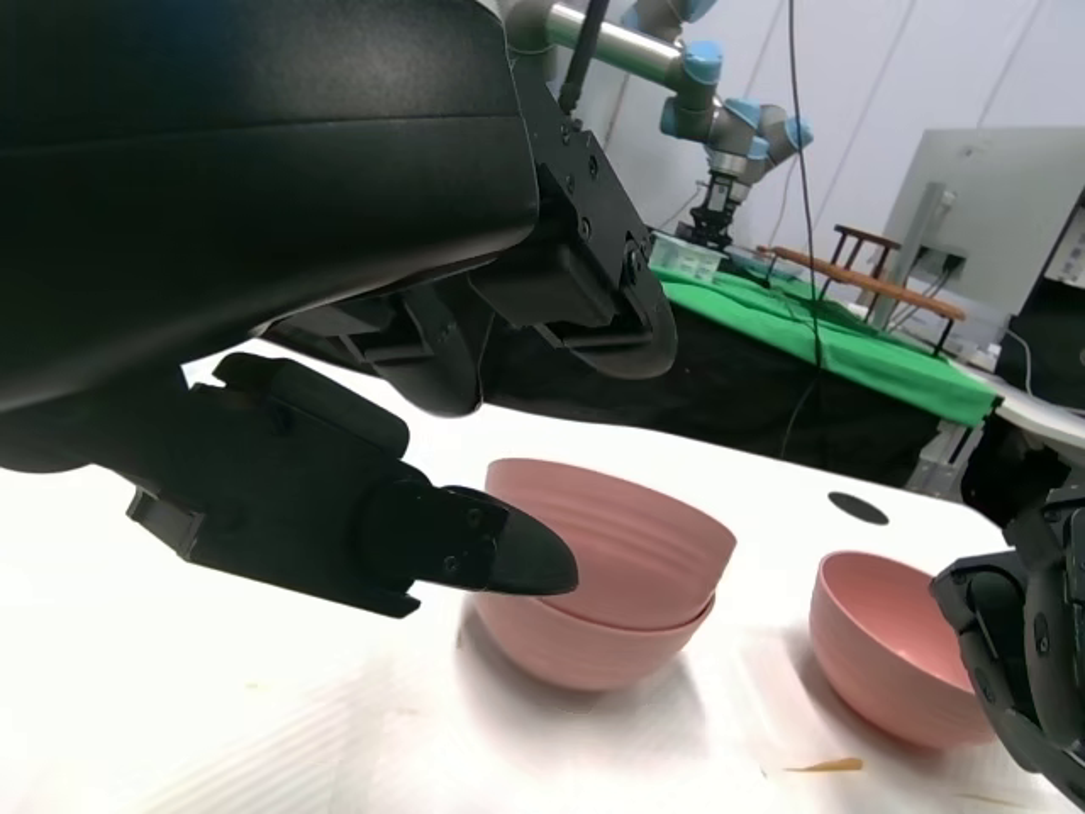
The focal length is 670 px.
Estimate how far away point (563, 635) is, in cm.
27.0
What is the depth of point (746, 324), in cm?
101.4
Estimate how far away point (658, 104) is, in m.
2.03
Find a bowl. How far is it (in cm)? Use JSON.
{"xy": [887, 653], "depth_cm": 31.0}
